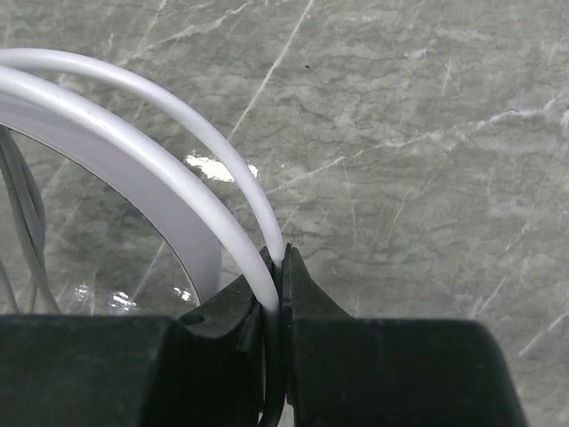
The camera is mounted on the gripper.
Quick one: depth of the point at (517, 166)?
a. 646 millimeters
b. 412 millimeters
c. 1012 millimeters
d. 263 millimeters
d. 263 millimeters
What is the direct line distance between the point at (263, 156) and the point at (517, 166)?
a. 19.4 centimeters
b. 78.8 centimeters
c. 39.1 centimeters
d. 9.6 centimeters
a. 19.4 centimeters
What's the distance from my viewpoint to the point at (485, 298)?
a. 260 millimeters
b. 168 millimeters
a. 260 millimeters
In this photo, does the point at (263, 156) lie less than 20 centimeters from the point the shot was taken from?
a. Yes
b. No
b. No
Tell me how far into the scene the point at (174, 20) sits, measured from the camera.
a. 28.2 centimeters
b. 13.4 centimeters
a. 28.2 centimeters
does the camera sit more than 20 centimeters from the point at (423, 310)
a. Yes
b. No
a. Yes
